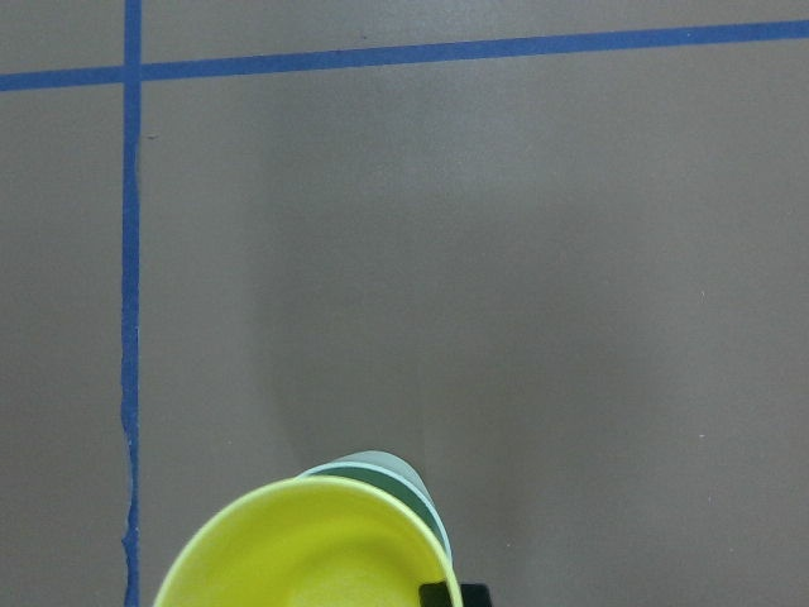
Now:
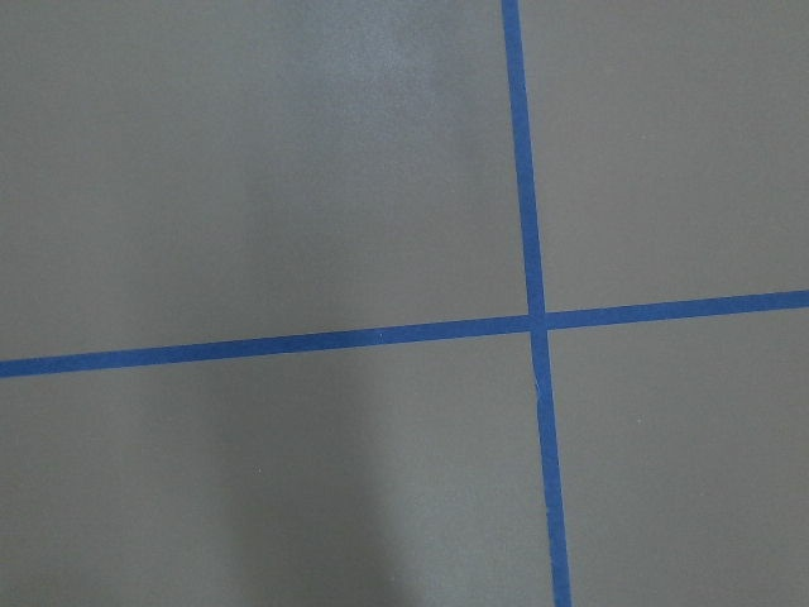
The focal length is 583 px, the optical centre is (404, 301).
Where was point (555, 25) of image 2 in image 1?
out of view
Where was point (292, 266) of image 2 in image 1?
out of view
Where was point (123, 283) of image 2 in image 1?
out of view
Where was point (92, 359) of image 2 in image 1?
[376, 56]
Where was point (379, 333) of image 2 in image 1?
[685, 35]
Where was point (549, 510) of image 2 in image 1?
out of view
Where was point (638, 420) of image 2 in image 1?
out of view
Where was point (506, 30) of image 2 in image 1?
out of view
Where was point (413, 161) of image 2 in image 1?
out of view
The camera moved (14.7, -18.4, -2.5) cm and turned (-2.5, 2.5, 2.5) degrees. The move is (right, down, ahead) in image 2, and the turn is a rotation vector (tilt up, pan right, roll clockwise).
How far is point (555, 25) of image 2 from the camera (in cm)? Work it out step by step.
Same point in image 1: out of view, so can't triangulate
Depth by eye ≈ 34.6 cm
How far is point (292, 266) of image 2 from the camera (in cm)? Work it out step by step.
Same point in image 1: out of view, so can't triangulate
Depth by eye ≈ 34.4 cm
